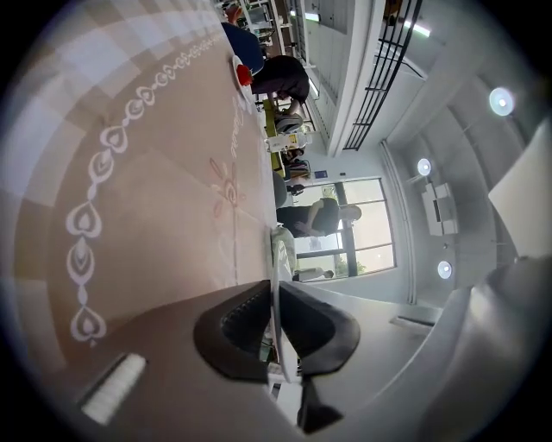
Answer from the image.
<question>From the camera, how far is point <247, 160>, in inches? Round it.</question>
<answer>approximately 11 inches</answer>
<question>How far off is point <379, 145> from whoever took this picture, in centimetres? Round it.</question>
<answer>approximately 394 centimetres</answer>
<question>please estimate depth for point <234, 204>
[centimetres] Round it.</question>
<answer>approximately 19 centimetres</answer>
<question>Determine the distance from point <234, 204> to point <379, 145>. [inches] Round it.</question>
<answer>approximately 248 inches</answer>
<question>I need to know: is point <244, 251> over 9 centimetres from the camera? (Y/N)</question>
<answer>Y</answer>
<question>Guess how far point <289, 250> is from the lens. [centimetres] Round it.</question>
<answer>approximately 38 centimetres</answer>
